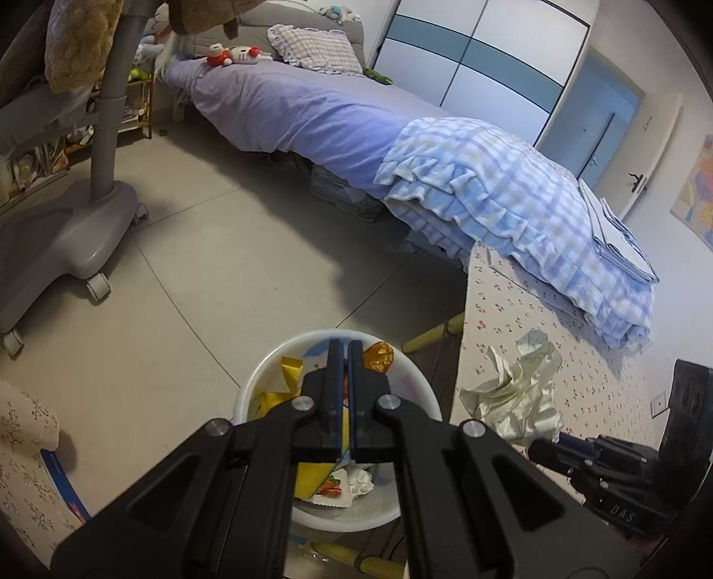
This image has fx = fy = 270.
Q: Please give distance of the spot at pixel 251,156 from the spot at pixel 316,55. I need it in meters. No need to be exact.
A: 0.74 m
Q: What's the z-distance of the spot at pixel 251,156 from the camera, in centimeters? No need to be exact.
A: 105 cm
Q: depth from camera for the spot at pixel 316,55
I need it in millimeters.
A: 1119 mm
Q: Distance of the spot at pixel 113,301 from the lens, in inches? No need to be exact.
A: 18 in
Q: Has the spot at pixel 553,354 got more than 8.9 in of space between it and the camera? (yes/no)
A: no
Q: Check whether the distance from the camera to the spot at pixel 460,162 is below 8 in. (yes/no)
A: no
